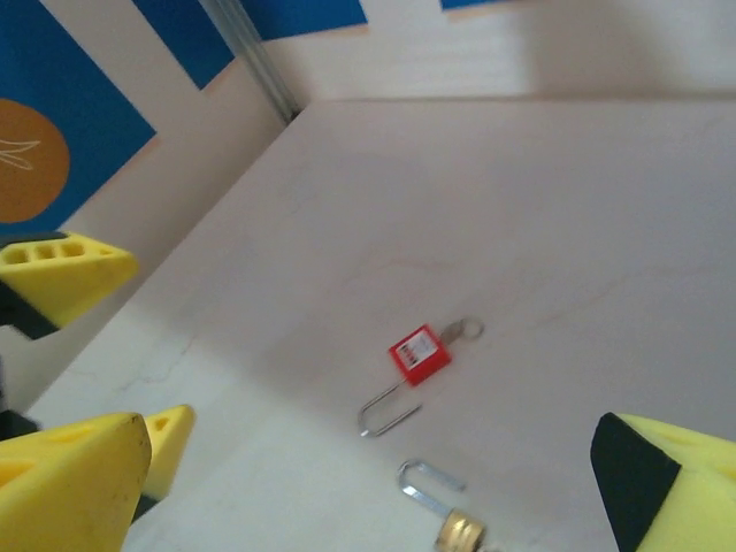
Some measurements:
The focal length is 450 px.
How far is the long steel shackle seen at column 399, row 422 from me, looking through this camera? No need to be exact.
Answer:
I'd say 40 centimetres.
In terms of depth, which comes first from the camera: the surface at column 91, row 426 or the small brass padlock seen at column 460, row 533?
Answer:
The closer one is the surface at column 91, row 426.
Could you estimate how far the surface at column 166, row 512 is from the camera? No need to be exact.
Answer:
44 centimetres or so.
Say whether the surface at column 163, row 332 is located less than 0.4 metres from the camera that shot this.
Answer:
No.
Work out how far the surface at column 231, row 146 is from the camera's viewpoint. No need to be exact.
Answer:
I'd estimate 84 centimetres.
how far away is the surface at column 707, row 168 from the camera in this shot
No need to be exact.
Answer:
Somewhere near 42 centimetres.
